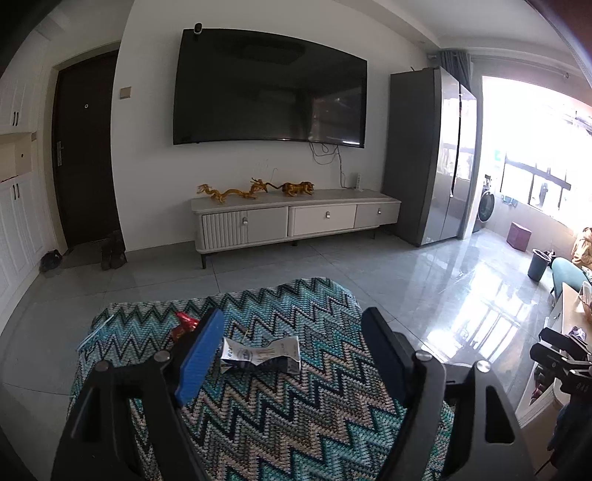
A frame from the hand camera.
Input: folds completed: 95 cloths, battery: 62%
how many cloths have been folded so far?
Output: 95 cloths have been folded so far.
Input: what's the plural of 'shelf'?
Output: The plural of 'shelf' is 'shelves'.
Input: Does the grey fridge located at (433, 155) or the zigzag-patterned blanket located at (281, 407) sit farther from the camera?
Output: the grey fridge
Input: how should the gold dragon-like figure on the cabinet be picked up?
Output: Gently, by its body, avoiding thin parts.
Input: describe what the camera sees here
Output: A bright living room with a wall TV over a low cabinet, a tall grey fridge, a dark door, and two black robot arms over a zigzag-patterned cloth with a couple of small items on it.
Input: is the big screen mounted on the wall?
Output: Yes, it's mounted on the wall above the low cabinet.
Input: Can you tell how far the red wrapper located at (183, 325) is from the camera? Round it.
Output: 0.3 meters
